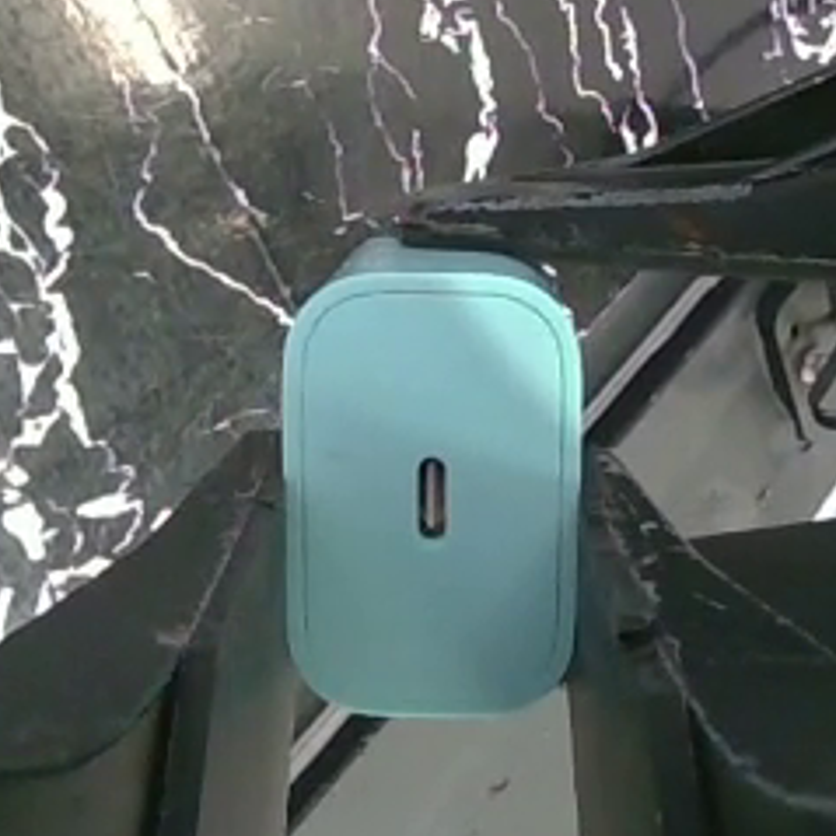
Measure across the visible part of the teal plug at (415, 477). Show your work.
Real size ≈ 2.7 cm
Edges: (285, 477), (578, 477)
Size in pixels = 578 - 285 = 293 px
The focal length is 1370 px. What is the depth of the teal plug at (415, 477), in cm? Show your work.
Depth = focal length × real size / size in pixels = 1370 × 2.7 / 293 = 12.6 cm
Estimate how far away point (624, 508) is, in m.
0.119
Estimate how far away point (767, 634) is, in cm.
9.1
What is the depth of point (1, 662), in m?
0.084
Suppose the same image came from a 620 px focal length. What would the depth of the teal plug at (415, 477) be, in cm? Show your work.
Depth = focal length × real size / size in pixels = 620 × 2.7 / 293 = 5.7 cm
